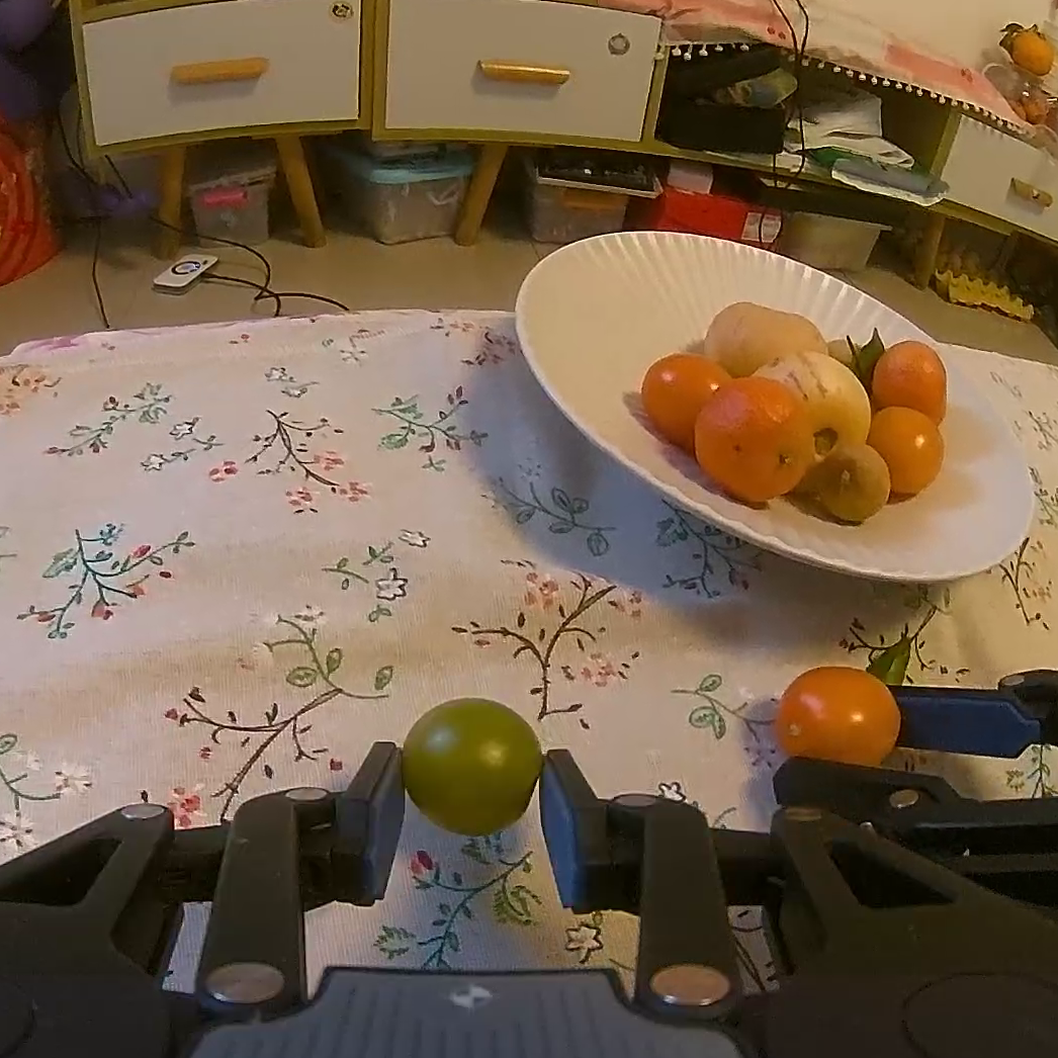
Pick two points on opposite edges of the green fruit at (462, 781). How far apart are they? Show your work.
Physical span ≈ 2.8 cm
Endpoints: (444, 829), (493, 702)
Span in the image = √((493 - 444)² + (829 - 702)²) = 136 px
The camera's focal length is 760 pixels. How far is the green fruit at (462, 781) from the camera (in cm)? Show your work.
Depth = focal length × physical span / span in the image = 760 × 2.8 / 136 = 15.6 cm
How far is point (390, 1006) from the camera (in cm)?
5.8
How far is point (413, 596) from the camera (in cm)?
21.3
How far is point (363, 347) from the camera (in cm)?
29.6
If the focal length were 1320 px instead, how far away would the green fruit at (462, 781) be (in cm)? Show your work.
Depth = focal length × physical span / span in the image = 1320 × 2.8 / 136 = 27.2 cm
